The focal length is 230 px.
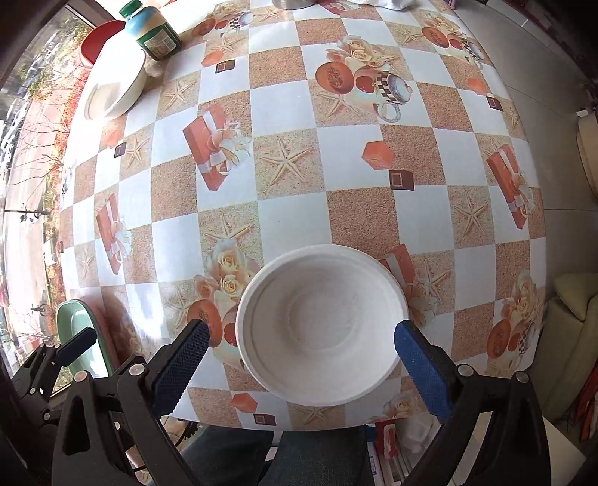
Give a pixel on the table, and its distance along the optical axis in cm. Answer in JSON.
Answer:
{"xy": [292, 221], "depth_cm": 21.2}

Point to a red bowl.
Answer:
[99,40]

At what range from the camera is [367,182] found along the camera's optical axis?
205mm

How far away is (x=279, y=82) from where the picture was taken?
20.3cm

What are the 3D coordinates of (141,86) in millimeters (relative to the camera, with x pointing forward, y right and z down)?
(197, -222, -234)

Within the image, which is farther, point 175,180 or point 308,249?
point 175,180

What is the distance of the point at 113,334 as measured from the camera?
9.28 inches

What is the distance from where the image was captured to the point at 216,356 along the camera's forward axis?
226mm

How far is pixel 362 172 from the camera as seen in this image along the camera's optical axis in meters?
0.205

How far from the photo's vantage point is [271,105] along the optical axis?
20.6 cm

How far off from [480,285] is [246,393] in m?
0.291

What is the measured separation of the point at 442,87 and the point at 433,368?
0.303 metres

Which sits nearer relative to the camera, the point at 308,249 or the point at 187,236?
the point at 308,249

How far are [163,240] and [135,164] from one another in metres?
0.113

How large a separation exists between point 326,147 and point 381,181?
0.062 metres

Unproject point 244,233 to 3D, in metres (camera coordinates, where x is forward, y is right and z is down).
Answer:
(0.215, -0.053, -0.020)

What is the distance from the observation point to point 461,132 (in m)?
0.192

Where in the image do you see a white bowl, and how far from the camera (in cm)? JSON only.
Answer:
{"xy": [321, 325], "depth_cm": 21.1}

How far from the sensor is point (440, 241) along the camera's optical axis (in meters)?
0.203

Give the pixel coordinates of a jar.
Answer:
(153, 29)
